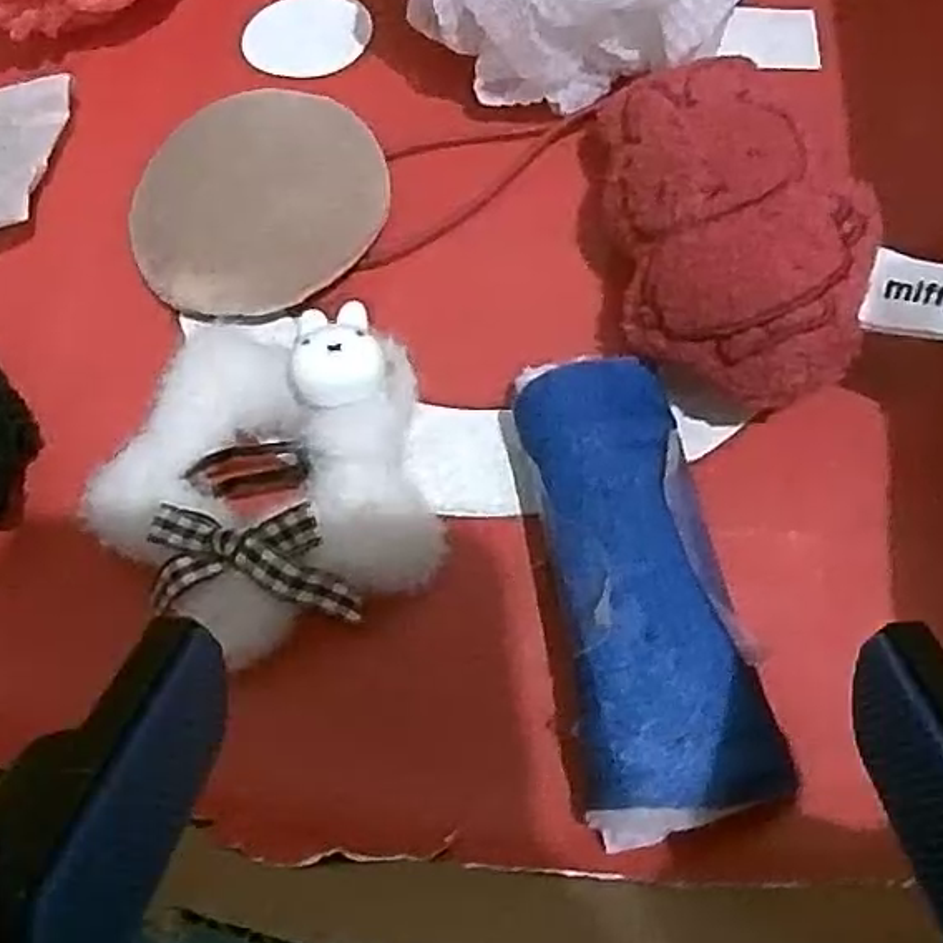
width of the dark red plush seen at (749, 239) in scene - 4 cm
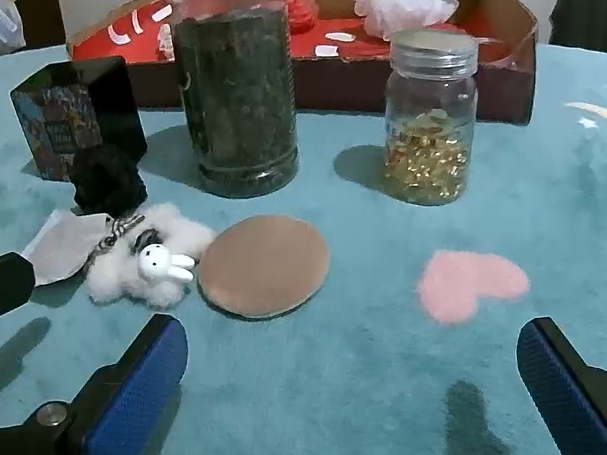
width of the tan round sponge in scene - 5 cm
